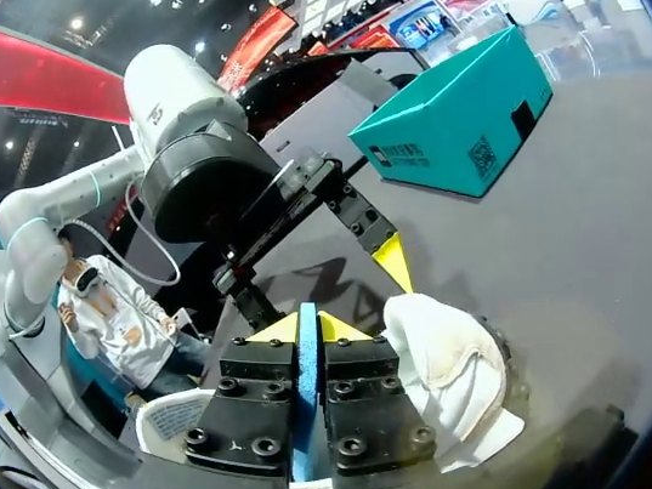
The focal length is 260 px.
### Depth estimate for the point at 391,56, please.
Approximately 2.221 m

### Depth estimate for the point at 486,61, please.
Approximately 0.230 m

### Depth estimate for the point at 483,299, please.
Approximately 0.195 m

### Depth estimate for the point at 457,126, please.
Approximately 0.253 m

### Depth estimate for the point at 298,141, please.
Approximately 2.382 m

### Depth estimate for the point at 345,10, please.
Approximately 4.771 m

